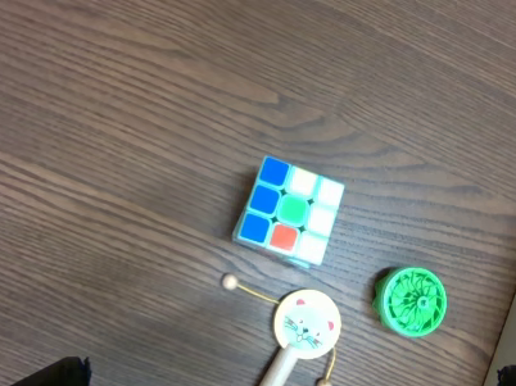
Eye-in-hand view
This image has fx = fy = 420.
**Question:** Someone meant to say 'the right one' of the green round disc and the coloured puzzle cube located at x=290, y=210, as the camera sees them, but said 'the left one' by mistake. Which did they intend, the green round disc or the coloured puzzle cube located at x=290, y=210?
A. the coloured puzzle cube
B. the green round disc
**Answer:** B. the green round disc

**Question:** Viewing this image upside down (turned, not mirrored), which side of the green round disc is the coloured puzzle cube located at x=290, y=210 on, right or left?
A. right
B. left
**Answer:** A. right

**Question:** Which of the green round disc or the coloured puzzle cube located at x=290, y=210 has the larger y coordinate if y increases upward in the image?
A. the coloured puzzle cube
B. the green round disc
**Answer:** A. the coloured puzzle cube

**Question:** If a gradient fades the image to black at its top edge, which of the coloured puzzle cube located at x=290, y=210 or the green round disc would be dimmed more?
A. the green round disc
B. the coloured puzzle cube
**Answer:** B. the coloured puzzle cube

